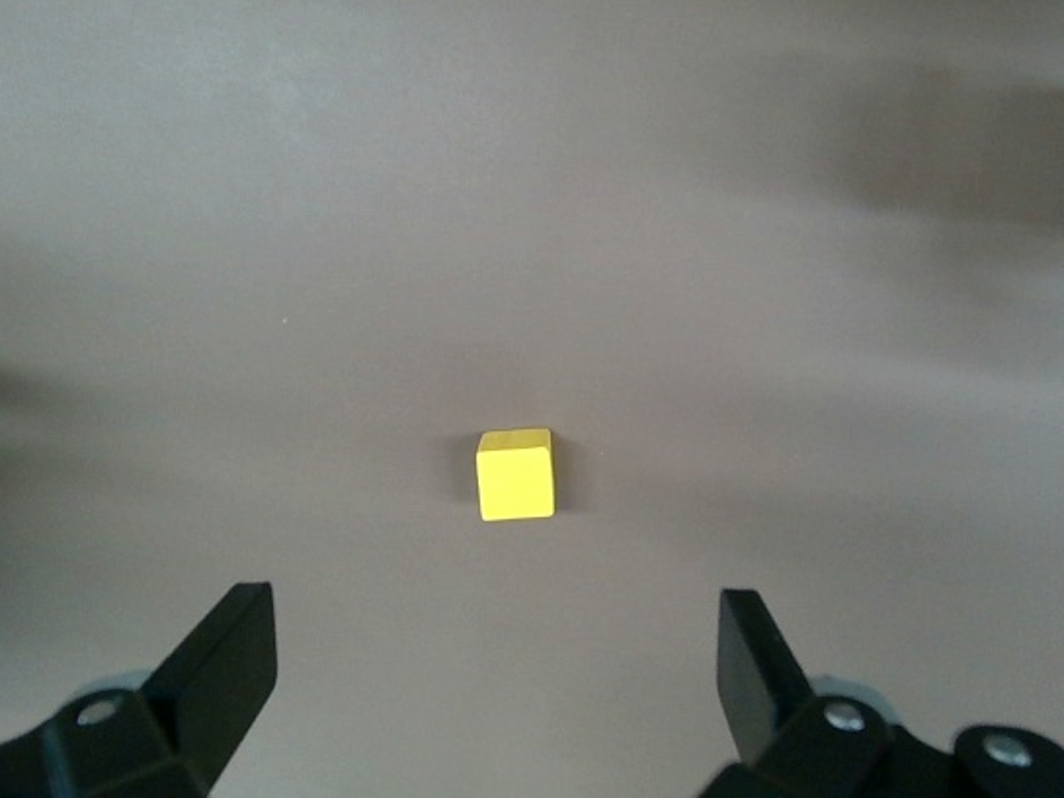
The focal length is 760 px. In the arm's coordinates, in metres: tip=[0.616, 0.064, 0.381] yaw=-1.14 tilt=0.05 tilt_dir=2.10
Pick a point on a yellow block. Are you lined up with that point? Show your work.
Yellow block: at (516, 457)
Going straight down, the gripper lands at: (562, 351)
Error right in the image ≈ -0.030 m
Error up in the image ≈ -0.065 m
Image right, in the arm's axes = (cos(yaw), sin(yaw)) = (cos(-1.14), sin(-1.14)) = (0.418, -0.909)
Image up, in the arm's axes = (-sin(yaw), cos(yaw)) = (0.909, 0.418)
Move = error right * image right + error up * image up = -0.030 * (0.418, -0.909) + (-0.065) * (0.909, 0.418) = (-0.072, 0.000) m
Goal = tip + move = (0.616, 0.064) + (-0.072, 0.000) = (0.544, 0.064) m
Length of the move = sqrt((-0.072)^2 + 0.000^2) = 0.072 m
Lined up (within 0.02 m)? 0.072 >= 0.02, so no
